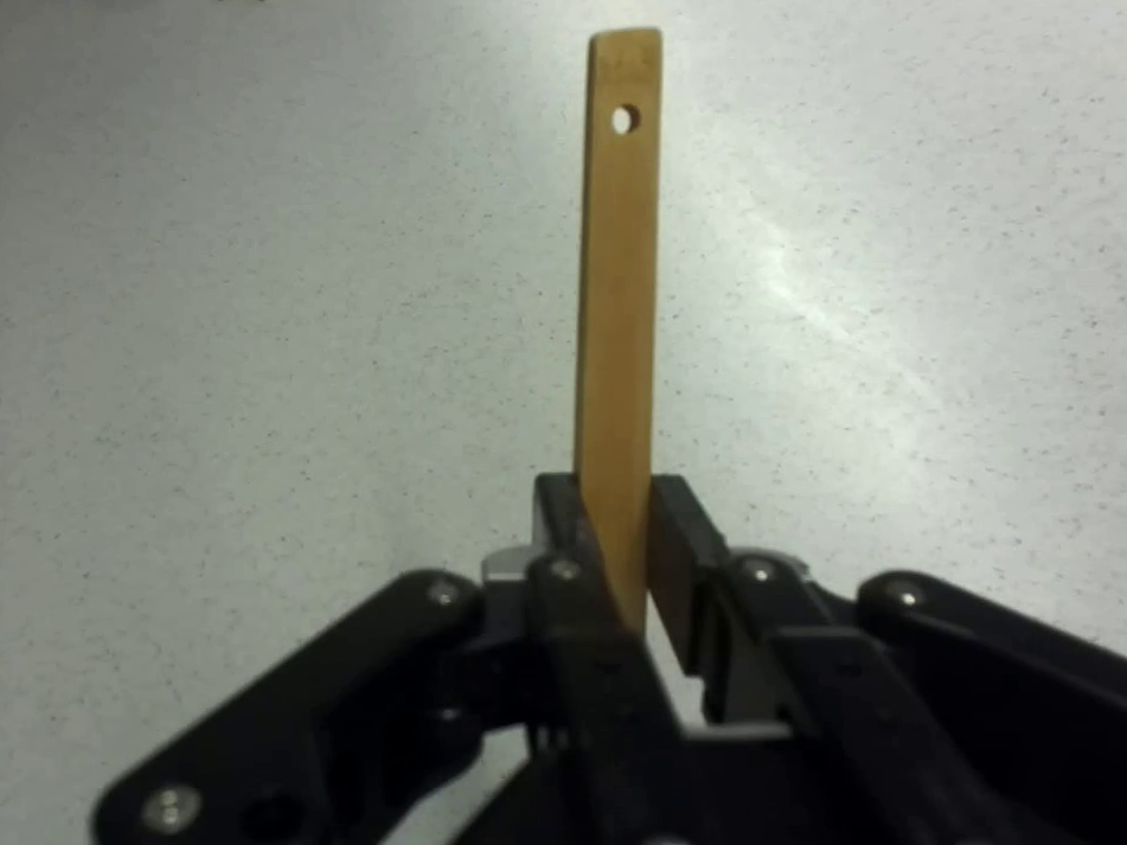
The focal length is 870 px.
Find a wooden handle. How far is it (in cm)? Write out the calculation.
Location: (619, 232)
Endpoints: (579, 328), (654, 330)
Apparent span = √((654 − 579)² + (330 − 328)²) = 75 px
Actual span ≈ 1.4 cm
Depth = focal length × actual span ÷ apparent span = 870 × 1.4 ÷ 75 = 16.2 cm
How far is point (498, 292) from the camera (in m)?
0.392
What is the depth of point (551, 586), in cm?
12.4
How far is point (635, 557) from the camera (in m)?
0.160
